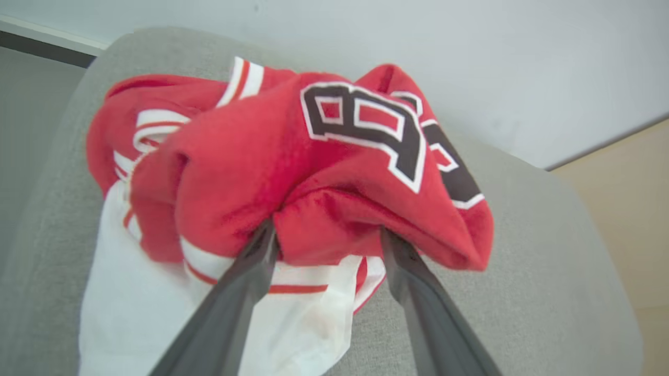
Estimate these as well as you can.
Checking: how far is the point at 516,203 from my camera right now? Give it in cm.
31.7 cm
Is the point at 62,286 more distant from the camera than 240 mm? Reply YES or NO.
NO
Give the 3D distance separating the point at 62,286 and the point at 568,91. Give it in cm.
86.8 cm
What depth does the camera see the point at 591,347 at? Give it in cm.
25.9 cm
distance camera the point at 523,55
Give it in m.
0.485 m
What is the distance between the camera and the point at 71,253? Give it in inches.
6.0 in
